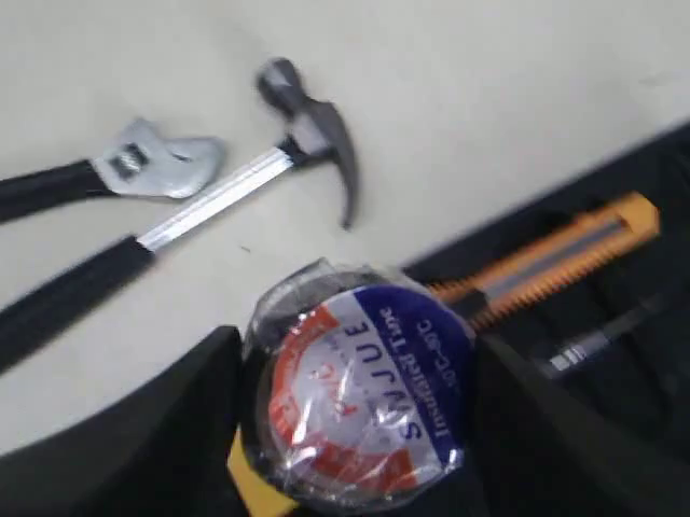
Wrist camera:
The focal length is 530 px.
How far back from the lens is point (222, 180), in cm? 27.9 cm
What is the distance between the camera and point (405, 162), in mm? 296 mm
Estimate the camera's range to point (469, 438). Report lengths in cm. 11.1 cm
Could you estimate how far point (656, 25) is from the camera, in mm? 334 mm
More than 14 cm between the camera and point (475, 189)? Yep
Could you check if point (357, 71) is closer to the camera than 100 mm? Nope
